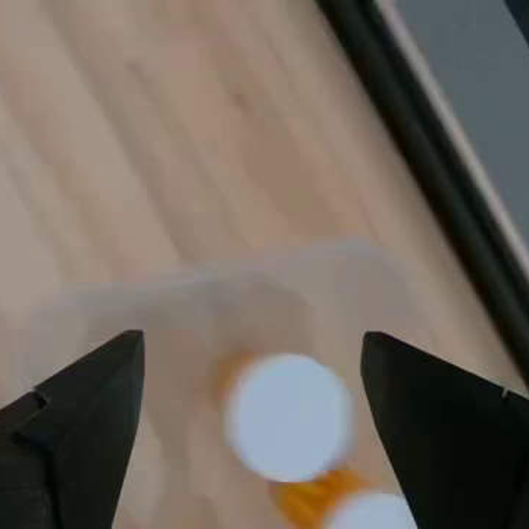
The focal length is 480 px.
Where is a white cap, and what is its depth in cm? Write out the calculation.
Location: (287, 410)
Endpoints: (288, 354), (288, 481)
Size in pixels = 481 - 354 = 127 px
Real size ≈ 4.5 cm
Depth = focal length * real size / size in pixels = 480 * 4.5 / 127 = 17.0 cm
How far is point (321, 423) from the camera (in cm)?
17.5
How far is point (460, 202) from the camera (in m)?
0.25
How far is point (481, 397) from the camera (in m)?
0.07
